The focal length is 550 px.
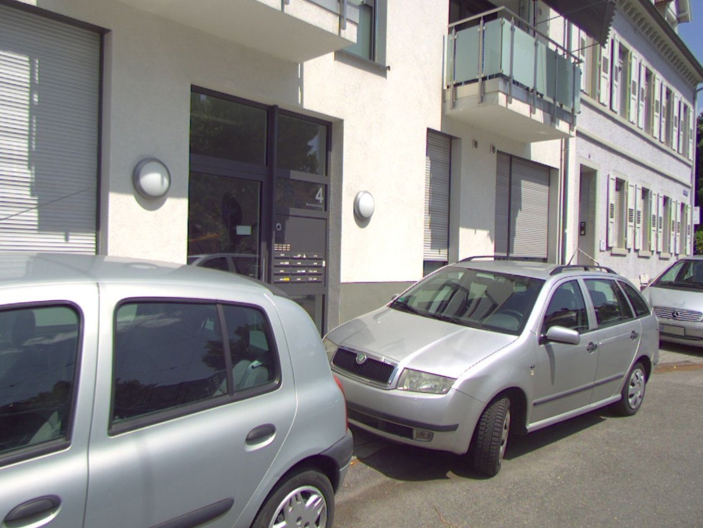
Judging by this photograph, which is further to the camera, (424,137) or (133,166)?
(424,137)

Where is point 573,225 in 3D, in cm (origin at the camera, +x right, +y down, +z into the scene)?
(505, -86, 1342)

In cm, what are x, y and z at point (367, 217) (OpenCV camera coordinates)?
(21, -63, 793)

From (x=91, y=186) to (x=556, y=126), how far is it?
8.49 m

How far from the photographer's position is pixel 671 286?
10.7 m

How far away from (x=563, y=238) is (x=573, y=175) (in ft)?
4.86

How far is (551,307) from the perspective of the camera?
5.58 meters

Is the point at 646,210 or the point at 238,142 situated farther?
the point at 646,210

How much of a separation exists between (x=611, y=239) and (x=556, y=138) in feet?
14.0

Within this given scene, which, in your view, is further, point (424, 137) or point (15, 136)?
point (424, 137)

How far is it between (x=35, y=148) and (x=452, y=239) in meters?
6.98

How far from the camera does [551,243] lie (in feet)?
42.8

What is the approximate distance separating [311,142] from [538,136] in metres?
5.02

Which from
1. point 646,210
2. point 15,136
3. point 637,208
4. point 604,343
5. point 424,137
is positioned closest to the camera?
point 15,136

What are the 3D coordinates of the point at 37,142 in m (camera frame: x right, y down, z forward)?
(-2.85, -1.06, 4.71)

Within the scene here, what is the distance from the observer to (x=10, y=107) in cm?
455

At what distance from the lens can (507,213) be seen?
37.6ft

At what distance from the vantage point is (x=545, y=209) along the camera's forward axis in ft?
41.9

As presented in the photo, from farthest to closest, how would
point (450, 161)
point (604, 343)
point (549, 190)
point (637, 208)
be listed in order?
point (637, 208), point (549, 190), point (450, 161), point (604, 343)

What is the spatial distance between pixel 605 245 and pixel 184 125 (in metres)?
12.8

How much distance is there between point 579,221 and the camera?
13.9 metres

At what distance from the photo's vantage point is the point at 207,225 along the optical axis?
35.1 feet

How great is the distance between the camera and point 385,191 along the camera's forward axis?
8200 millimetres
